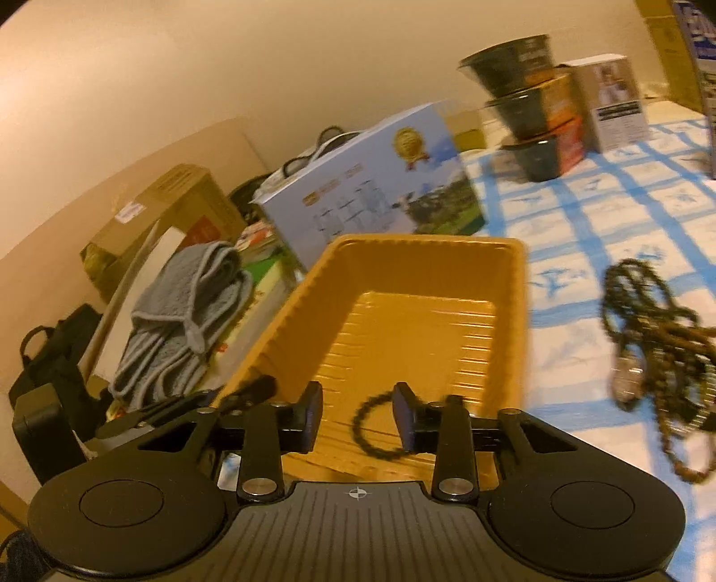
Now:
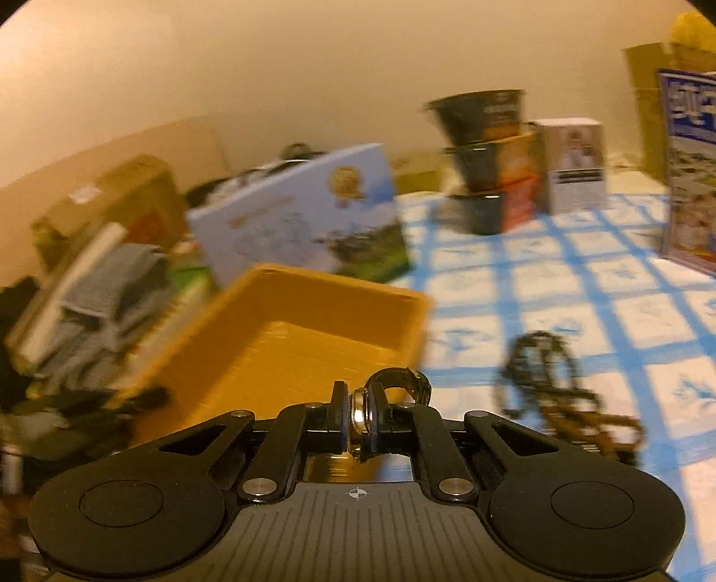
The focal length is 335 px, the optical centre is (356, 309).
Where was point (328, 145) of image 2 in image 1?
[362, 124]
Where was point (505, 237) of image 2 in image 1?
[565, 179]
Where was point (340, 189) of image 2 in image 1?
[405, 151]
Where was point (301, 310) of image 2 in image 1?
[392, 275]
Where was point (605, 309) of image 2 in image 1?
[678, 232]
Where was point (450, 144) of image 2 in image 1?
[492, 97]
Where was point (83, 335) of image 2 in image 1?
[161, 343]
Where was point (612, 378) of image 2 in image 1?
[702, 293]
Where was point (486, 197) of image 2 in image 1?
[539, 143]
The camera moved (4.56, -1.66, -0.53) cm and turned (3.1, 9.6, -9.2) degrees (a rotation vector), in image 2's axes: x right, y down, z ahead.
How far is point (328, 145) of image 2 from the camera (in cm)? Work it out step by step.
Match in image 1: (362, 124)
Lens distortion: too large to triangulate
Estimated depth ≈ 119.0 cm
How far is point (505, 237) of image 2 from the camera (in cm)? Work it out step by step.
Match in image 1: (565, 179)
Lens distortion: too large to triangulate
Estimated depth ≈ 52.3 cm
